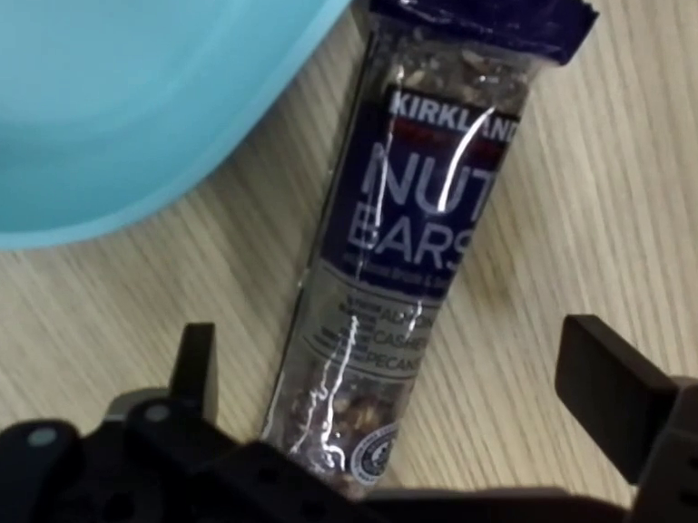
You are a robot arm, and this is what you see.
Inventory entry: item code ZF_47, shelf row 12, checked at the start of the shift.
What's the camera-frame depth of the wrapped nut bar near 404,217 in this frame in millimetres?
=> around 153 mm
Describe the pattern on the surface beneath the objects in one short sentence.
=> It has a light wood-grain pattern of fine streaks.
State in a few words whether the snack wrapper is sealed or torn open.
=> It looks sealed
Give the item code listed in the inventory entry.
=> ZF_47
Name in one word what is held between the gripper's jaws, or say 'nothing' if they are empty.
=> Nothing
